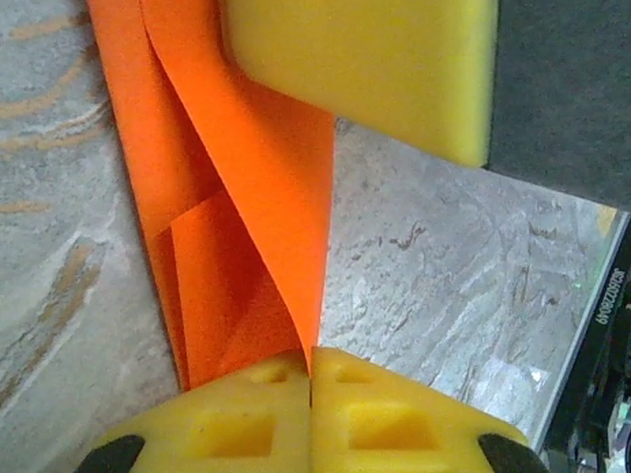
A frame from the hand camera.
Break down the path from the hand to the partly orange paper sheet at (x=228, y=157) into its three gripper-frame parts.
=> left by 0.013 m, up by 0.039 m, forward by 0.008 m
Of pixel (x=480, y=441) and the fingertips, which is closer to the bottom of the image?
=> pixel (x=480, y=441)
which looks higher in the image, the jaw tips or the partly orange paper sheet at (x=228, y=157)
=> the partly orange paper sheet at (x=228, y=157)
